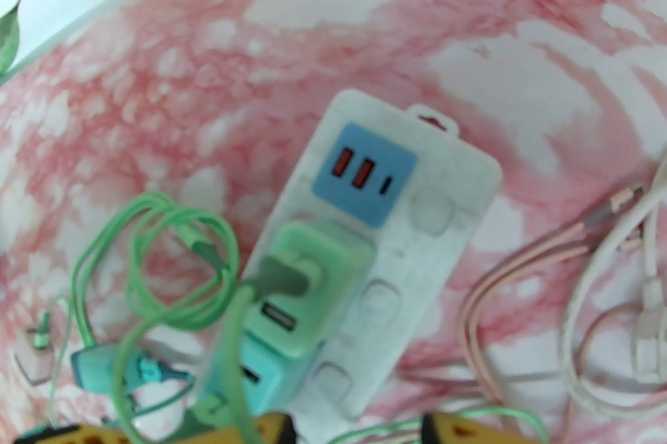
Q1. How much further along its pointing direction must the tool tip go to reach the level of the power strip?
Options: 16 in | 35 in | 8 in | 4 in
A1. 4 in

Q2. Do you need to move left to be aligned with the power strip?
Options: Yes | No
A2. No

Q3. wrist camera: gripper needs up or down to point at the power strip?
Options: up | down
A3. up

